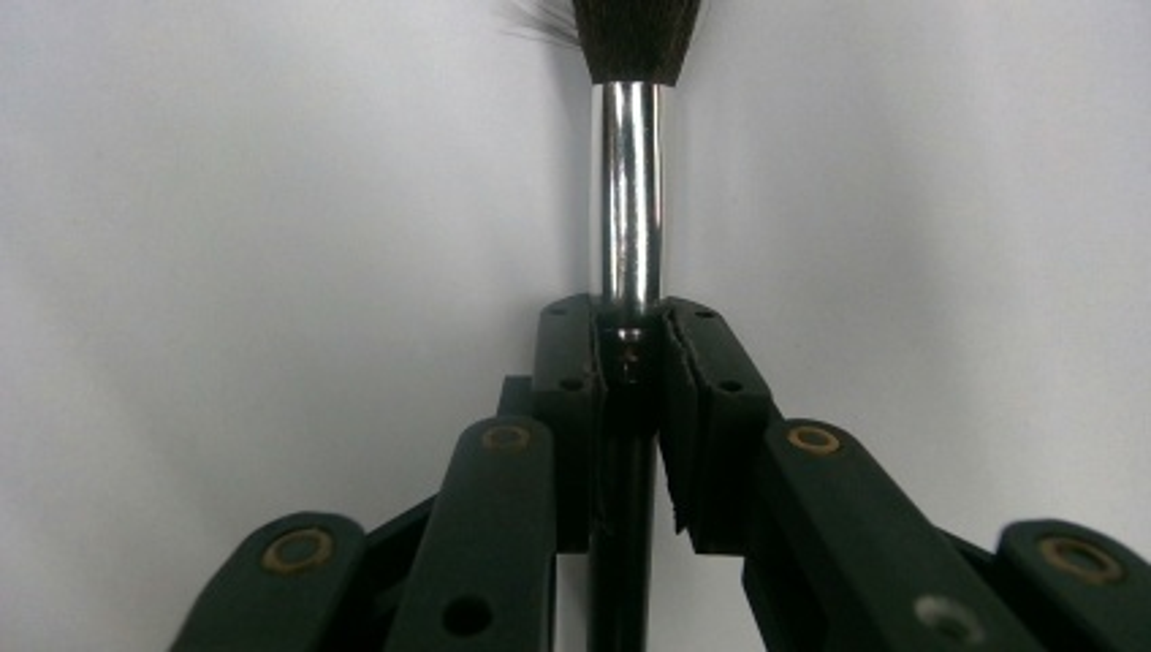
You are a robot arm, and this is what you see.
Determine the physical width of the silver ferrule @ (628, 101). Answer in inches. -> Just about 0.4 inches.
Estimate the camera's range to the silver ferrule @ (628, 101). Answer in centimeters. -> Estimated at 8.1 centimeters.
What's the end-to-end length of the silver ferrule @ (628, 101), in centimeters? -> Around 3.5 centimeters long.
